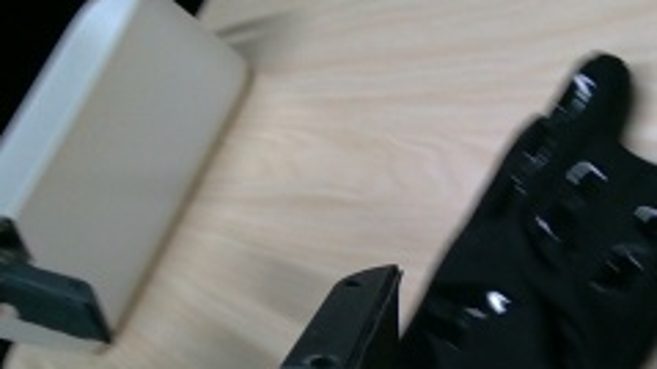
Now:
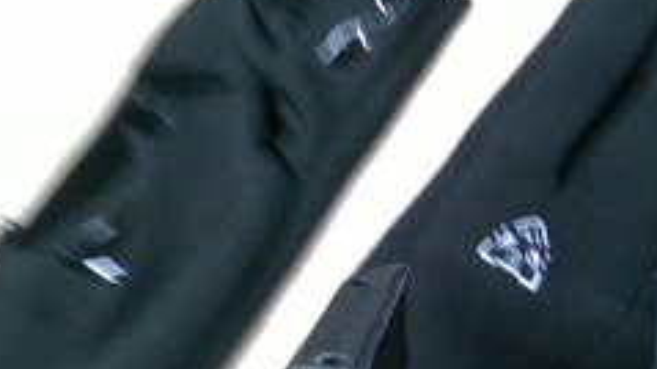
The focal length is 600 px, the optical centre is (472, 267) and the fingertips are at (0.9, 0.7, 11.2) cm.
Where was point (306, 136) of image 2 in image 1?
[587, 352]
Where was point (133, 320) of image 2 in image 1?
out of view
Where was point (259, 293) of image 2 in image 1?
out of view
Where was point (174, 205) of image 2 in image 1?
out of view
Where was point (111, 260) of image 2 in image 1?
out of view
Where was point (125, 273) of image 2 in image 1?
out of view
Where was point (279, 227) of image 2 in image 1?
out of view
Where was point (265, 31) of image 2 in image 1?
[540, 255]
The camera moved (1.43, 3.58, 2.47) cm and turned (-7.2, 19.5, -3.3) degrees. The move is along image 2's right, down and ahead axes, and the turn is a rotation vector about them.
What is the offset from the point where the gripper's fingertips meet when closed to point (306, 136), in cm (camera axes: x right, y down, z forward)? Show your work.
Match in image 1: (587, 352)
Lens distortion: small
With the camera's turn undone = (587, 352) rotated by (7.2, -19.5, 3.3) degrees = (378, 276)
Parallax in y = 276 − 136 = 140 px
Pixels from centre = 276 − 267 = 9 px
Depth = (focal length × move down − pixels from centre × move ahead) ÷ parallax = (600 × 3.58 − 9 × 2.47) ÷ 140 = (2148 − 22.23) ÷ 140 = 2125.77 ÷ 140 = 15.2 cm
Right of the camera = (x − centre x) × depth ÷ focal length = (306 − 472) × 15.2 ÷ 600 = -4.2 cm
Down from the camera = (y − centre y) × depth ÷ focal length = (136 − 267) × 15.2 ÷ 600 = -3.3 cm
Offset = (right, down, depth) − fingertips = (-4.2, -3.3, 15.2) − (0.9, 0.7, 11.2) = (-5.1, -4.0, 4.0) cm
Would closing now pinch that exact spot? no
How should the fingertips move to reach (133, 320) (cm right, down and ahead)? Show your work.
Match in image 1: out of view, so can't triangulate
Depth ≈ 14.3 cm
Right of the camera = (x − centre x) × depth ÷ focal length = (133 − 472) × 14.3 ÷ 600 = -8.1 cm
Down from the camera = (y − centre y) × depth ÷ focal length = (320 − 267) × 14.3 ÷ 600 = 1.3 cm
Offset = (right, down, depth) − fingertips = (-8.1, 1.3, 14.3) − (0.9, 0.7, 11.2) = (-9.0, 0.6, 3.1) cm
Would closing now pinch that exact spot? no
